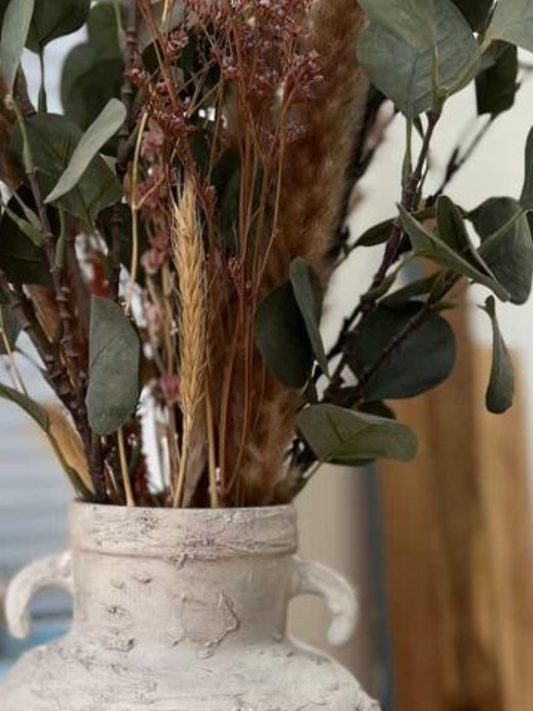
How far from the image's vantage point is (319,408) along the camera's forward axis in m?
0.57

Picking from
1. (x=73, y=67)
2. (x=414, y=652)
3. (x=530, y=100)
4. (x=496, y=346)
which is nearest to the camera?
(x=496, y=346)

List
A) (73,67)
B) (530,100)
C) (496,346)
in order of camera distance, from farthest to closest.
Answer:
(530,100), (73,67), (496,346)

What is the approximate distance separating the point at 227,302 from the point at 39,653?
0.69 ft

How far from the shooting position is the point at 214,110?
65 centimetres

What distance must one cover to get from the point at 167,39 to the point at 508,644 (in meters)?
0.68

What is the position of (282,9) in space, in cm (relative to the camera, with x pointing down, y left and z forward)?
(-16, -1, 57)

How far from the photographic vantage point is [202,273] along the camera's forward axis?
1.91ft

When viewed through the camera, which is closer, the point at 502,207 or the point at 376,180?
the point at 502,207

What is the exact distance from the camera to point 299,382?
596 mm

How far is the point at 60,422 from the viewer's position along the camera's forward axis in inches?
25.3

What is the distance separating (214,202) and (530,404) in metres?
0.64

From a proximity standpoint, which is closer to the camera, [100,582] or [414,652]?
[100,582]

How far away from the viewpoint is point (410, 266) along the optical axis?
1.05m

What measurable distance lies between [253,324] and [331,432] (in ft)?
0.21

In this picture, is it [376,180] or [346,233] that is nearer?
[346,233]

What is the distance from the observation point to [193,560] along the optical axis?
1.93ft

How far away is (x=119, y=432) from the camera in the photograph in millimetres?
613

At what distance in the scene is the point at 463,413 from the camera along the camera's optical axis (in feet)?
3.47

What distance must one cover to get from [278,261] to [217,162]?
0.07 m

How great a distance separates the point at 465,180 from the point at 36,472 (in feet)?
1.59

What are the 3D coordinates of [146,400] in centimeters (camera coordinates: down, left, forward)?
(3, 7, 74)

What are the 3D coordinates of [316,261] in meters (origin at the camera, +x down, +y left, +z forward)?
(-0.05, -0.03, 0.63)
